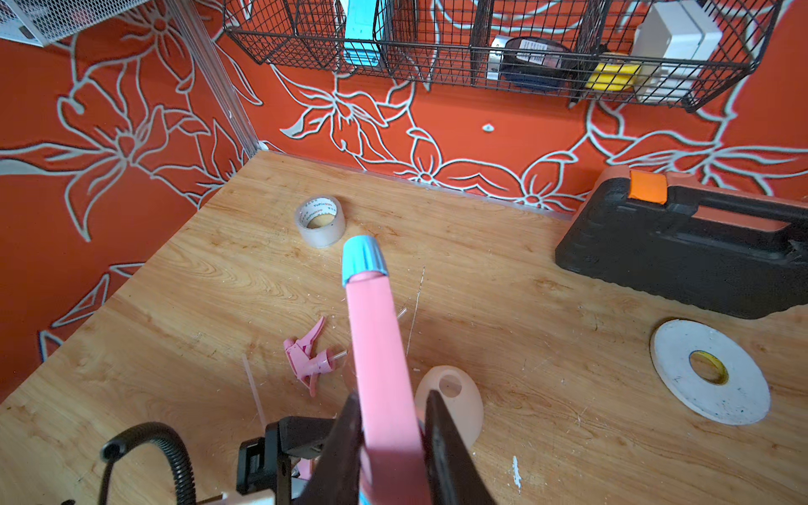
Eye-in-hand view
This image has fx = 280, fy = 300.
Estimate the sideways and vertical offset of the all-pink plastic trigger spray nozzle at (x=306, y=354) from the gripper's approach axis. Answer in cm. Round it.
Shift 14cm left and 24cm down.
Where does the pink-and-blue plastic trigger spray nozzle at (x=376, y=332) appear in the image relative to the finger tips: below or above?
The pink-and-blue plastic trigger spray nozzle at (x=376, y=332) appears above the finger tips in the image.
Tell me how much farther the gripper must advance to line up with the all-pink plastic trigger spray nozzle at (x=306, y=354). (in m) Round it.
0.25m or so.
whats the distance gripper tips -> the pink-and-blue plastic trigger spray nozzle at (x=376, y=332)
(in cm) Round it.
Distance is 3cm.
